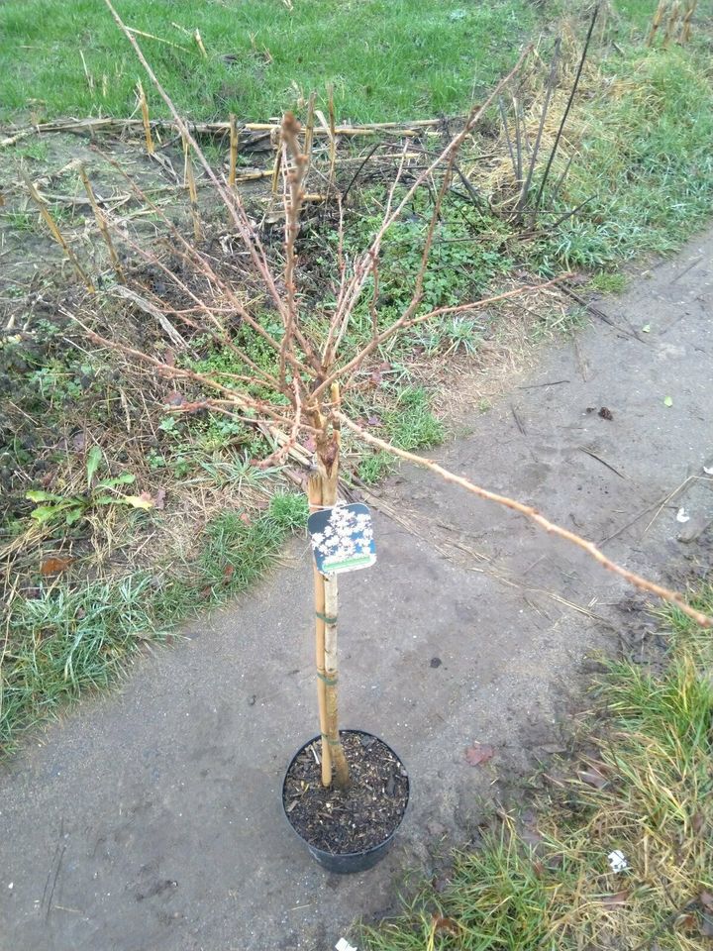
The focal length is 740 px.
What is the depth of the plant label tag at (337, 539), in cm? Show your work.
Endpoints: (336, 504), (351, 572)
Physical size: about 16.0 cm
Size in pixels = sqrt((351 - 336)^2 + (572 - 504)^2) = 70 px
Depth = focal length * physical size / size in pixels = 740 * 16.0 / 70 = 169.1 cm
